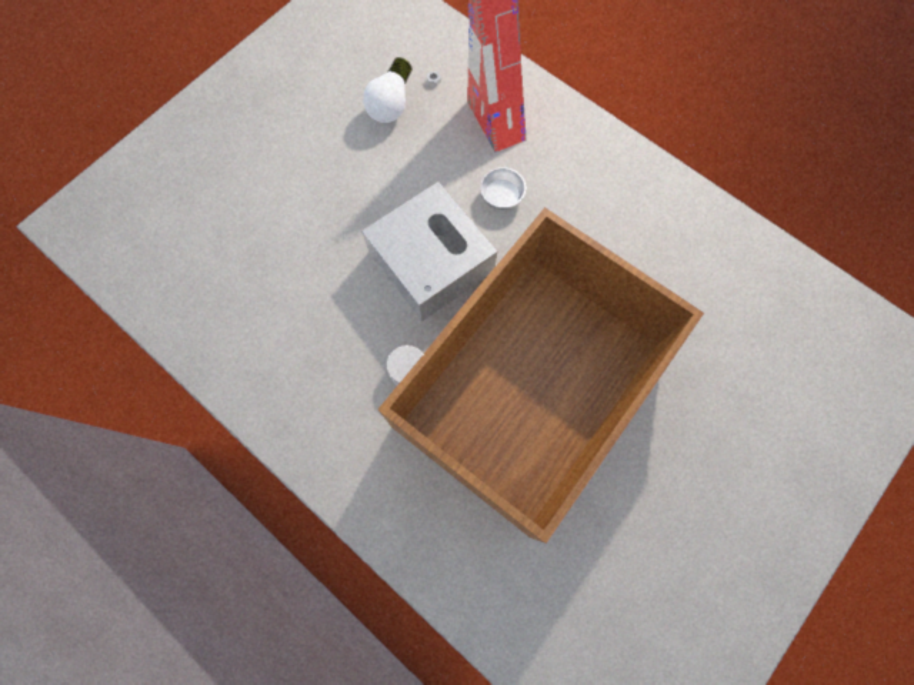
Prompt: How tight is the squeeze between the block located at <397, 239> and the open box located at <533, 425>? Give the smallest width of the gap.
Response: About 21mm

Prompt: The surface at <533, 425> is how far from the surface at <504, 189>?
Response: About 281mm

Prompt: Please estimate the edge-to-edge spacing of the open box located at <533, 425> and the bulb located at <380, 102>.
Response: About 233mm

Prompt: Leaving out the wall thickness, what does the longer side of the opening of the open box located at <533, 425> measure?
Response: About 235mm

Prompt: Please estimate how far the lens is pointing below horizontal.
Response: About 73 deg

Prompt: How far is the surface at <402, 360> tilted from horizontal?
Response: About 0 deg

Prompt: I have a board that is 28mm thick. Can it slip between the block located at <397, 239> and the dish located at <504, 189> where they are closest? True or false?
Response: True

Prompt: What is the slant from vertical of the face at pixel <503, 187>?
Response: About 88 deg

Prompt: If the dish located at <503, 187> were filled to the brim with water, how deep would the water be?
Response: About 15mm

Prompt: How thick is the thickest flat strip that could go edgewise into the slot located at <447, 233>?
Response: About 23mm

